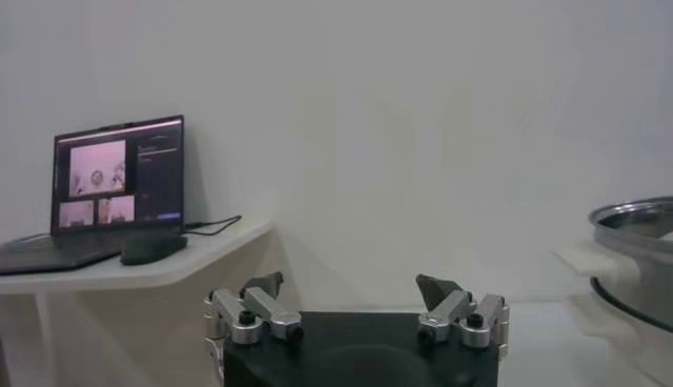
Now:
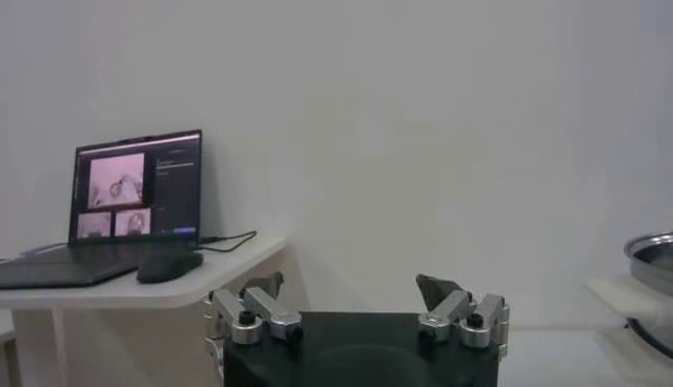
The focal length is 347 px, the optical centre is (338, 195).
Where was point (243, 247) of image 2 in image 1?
[227, 230]
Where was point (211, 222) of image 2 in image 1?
[196, 207]
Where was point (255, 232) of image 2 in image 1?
[239, 217]
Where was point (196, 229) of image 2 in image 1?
[180, 215]
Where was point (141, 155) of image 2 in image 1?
[122, 142]
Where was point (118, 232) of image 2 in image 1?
[101, 220]
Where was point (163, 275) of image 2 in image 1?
[147, 256]
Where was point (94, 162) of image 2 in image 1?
[73, 150]
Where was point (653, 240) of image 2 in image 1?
[616, 209]
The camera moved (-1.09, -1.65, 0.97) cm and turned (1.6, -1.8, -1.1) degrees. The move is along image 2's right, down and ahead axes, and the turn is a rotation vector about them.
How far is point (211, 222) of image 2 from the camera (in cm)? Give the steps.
In image 1: (196, 207)
Lens distortion: small
With the camera's turn undone = (196, 207) rotated by (-1.6, 1.8, 1.1) degrees = (208, 214)
Parallax in y = 214 - 222 = -8 px, too small to triangulate
Depth ≈ 79.4 cm
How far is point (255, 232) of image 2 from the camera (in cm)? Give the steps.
In image 1: (239, 217)
Lens distortion: small
With the camera's turn undone = (239, 217) rotated by (-1.6, 1.8, 1.1) degrees = (250, 225)
Parallax in y = 225 - 232 = -7 px, too small to triangulate
Depth ≈ 75.5 cm
